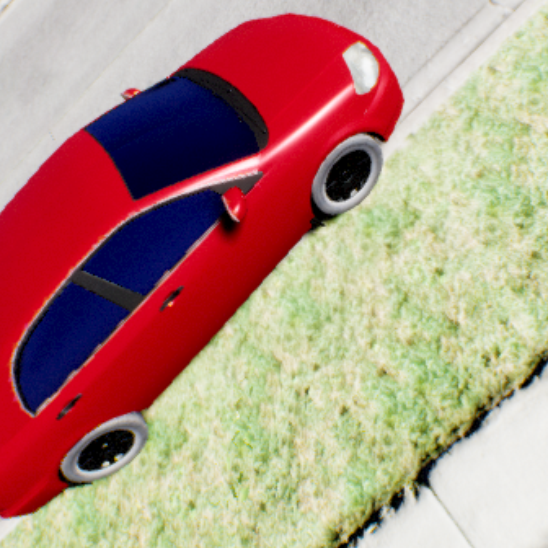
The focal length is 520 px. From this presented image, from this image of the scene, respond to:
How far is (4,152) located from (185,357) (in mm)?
5555

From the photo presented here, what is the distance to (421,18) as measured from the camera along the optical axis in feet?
15.5

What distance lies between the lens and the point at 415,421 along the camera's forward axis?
12.2ft

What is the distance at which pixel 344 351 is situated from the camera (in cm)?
411

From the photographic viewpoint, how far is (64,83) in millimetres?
7664

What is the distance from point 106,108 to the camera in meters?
6.89

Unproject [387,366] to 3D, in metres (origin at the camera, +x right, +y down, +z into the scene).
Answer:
(0.83, 0.64, 3.92)

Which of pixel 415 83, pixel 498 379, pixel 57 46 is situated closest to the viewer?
pixel 498 379

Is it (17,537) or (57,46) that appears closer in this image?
(17,537)

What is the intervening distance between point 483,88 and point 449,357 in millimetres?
2177

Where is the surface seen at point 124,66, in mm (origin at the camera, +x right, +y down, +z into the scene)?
(-2091, -2930, 6993)

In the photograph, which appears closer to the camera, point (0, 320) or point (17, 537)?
point (0, 320)

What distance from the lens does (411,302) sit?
3944 mm

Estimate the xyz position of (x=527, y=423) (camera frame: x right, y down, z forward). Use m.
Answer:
(1.58, 0.90, 3.38)

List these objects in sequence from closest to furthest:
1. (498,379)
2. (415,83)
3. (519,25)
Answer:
(498,379), (519,25), (415,83)

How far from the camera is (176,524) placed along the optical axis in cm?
445

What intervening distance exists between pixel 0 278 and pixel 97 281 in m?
0.86

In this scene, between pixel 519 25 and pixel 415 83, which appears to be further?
pixel 415 83

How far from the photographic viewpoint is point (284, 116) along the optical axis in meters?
3.72

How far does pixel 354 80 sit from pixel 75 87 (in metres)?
5.33

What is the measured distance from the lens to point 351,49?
3905 millimetres

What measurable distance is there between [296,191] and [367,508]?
2219 mm

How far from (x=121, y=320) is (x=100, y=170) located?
1.12 meters
